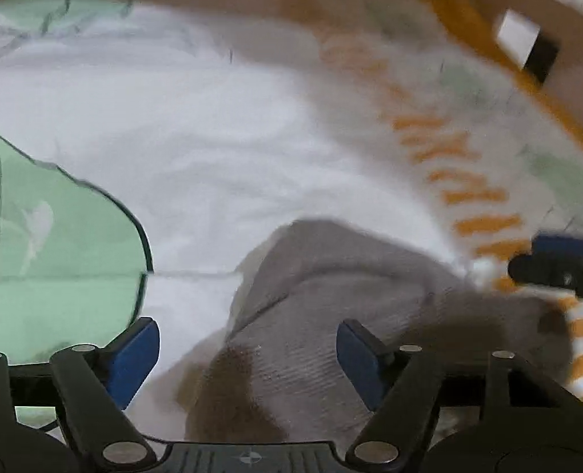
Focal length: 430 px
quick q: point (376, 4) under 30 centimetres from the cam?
no

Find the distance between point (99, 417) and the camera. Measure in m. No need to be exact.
0.07 metres

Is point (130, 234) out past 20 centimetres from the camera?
yes

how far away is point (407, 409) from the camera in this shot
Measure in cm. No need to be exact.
7 centimetres

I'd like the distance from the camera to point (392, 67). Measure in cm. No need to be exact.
59 centimetres

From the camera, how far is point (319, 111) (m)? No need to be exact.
0.41 metres

